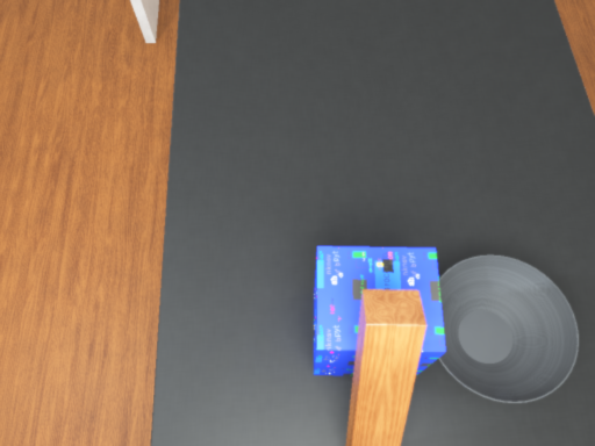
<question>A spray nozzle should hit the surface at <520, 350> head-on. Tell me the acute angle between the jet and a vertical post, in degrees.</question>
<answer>Roughly 40 deg.</answer>
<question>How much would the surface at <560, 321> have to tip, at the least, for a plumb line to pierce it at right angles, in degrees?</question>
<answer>Roughly 57 deg.</answer>
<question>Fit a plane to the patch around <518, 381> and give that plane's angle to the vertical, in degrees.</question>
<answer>Roughly 44 deg.</answer>
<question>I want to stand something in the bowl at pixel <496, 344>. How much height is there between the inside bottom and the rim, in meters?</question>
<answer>Roughly 0.055 m.</answer>
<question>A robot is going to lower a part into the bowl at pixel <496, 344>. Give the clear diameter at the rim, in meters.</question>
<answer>Roughly 0.153 m.</answer>
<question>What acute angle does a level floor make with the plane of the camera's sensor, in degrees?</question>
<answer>Roughly 25 deg.</answer>
